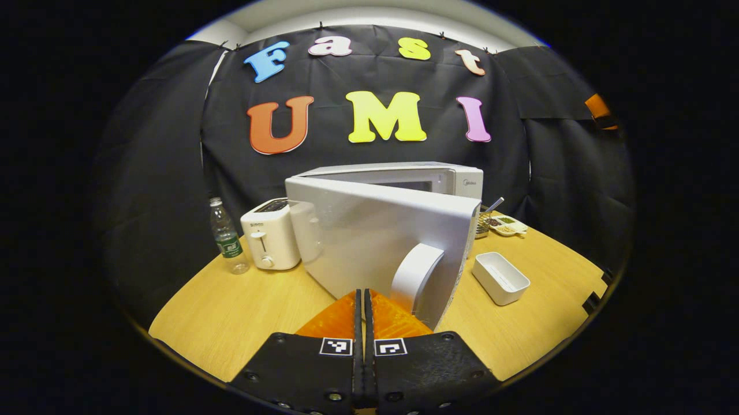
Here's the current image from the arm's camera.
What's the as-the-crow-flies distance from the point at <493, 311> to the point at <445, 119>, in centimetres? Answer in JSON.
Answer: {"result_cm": 85.3}
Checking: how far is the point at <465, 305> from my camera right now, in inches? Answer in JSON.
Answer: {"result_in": 9.8}
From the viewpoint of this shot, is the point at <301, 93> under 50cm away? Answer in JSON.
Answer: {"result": false}
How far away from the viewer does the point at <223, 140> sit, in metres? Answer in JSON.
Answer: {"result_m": 0.581}
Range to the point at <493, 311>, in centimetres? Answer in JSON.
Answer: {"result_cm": 21.5}
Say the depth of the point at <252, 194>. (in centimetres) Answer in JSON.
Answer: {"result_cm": 67.4}
